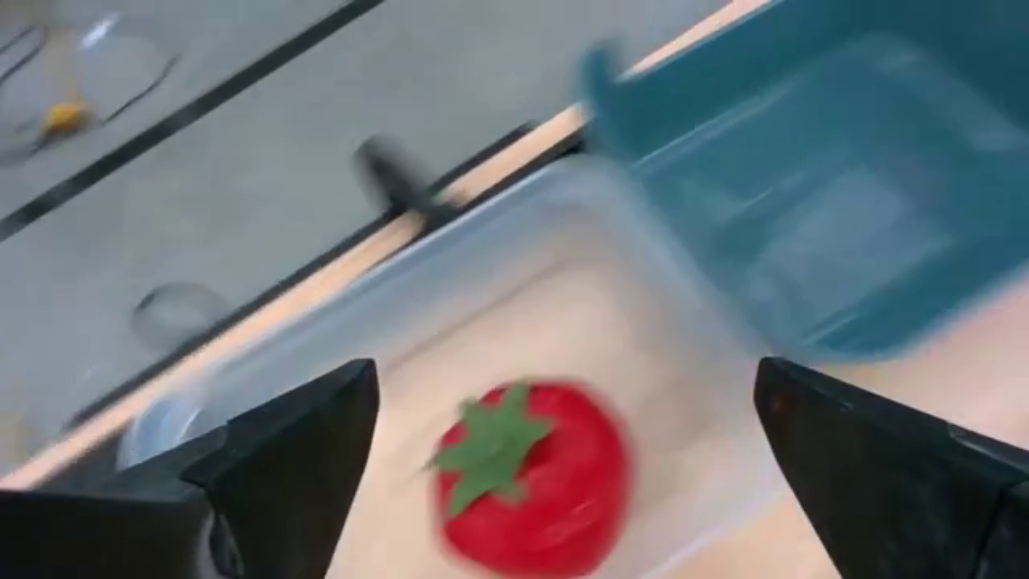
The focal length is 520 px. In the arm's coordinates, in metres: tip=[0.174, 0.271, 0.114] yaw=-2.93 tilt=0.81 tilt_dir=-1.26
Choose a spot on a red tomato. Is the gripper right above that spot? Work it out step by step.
Red tomato: at (531, 473)
Going straight down, the gripper lands at: (571, 436)
Offset right in the image ≈ -0.012 m
Offset up in the image ≈ -0.010 m
Image right, in the arm's axes = (cos(yaw), sin(yaw)) = (cos(-2.93), sin(-2.93)) = (-0.978, -0.210)
Image up, in the arm's axes = (-sin(yaw), cos(yaw)) = (0.210, -0.978)
Move = offset right × image right + offset up × image up = -0.012 × (-0.978, -0.210) + (-0.010) × (0.210, -0.978) = (0.010, 0.012) m
Target = tip + move = (0.174, 0.271) + (0.010, 0.012) = (0.184, 0.283) m
Distance to move = √(0.010² + 0.012²) = 0.016 m
Lined up (within 0.02 m)? 0.016 < 0.02, so yes
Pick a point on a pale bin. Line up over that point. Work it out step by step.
Pale bin: at (676, 306)
Going straight down, the gripper lands at: (571, 436)
Offset right in the image ≈ 0.048 m
Offset up in the image ≈ 0.065 m
Image right, in the arm's axes = (cos(yaw), sin(yaw)) = (cos(-2.93), sin(-2.93)) = (-0.978, -0.210)
Image up, in the arm's axes = (-sin(yaw), cos(yaw)) = (0.210, -0.978)
Move = offset right × image right + offset up × image up = 0.048 × (-0.978, -0.210) + 0.065 × (0.210, -0.978) = (-0.033, -0.074) m
Target = tip + move = (0.174, 0.271) + (-0.033, -0.074) = (0.141, 0.197) m
Distance to move = √((-0.033)² + (-0.074)²) = 0.081 m
Lined up already (within 0.02 m)? 0.081 ≥ 0.02, so no
